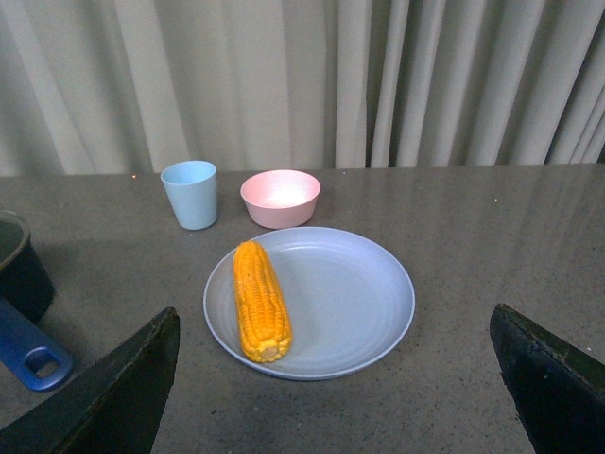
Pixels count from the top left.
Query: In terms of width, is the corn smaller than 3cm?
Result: no
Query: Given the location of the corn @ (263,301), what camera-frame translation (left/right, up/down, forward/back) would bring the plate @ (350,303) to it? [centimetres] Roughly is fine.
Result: left 9cm, then up 1cm, then back 5cm
